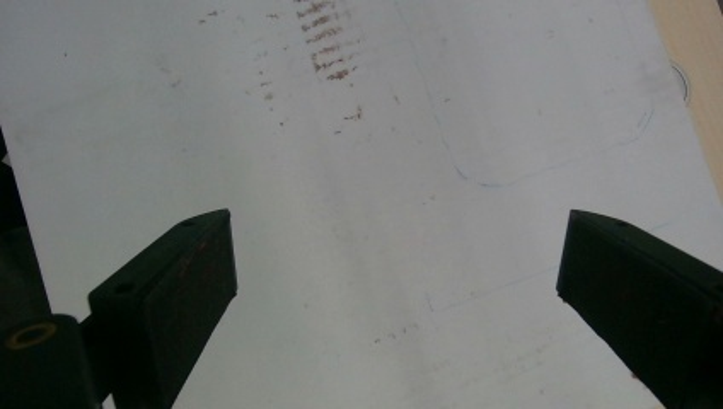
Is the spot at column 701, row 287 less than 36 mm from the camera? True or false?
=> false
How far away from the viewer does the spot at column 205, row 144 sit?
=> about 269 mm
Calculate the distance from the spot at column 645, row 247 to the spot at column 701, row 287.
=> about 13 mm
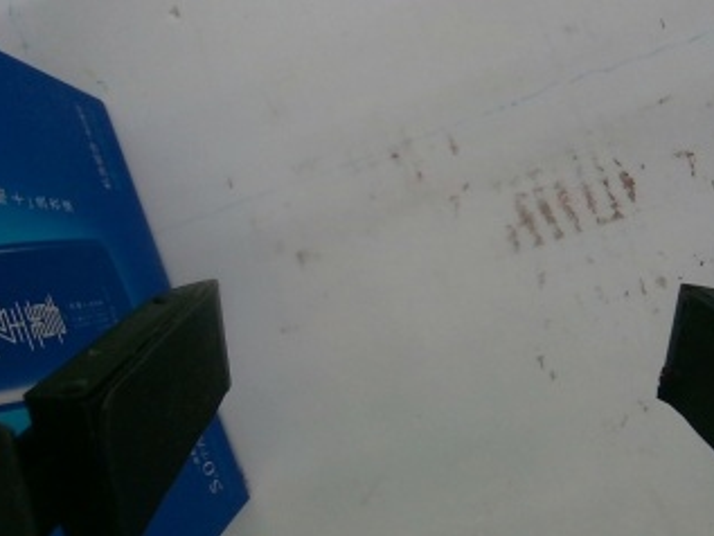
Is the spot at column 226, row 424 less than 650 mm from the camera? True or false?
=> true
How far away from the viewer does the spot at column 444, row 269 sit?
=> about 266 mm
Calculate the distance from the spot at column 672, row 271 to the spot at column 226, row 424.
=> about 262 mm
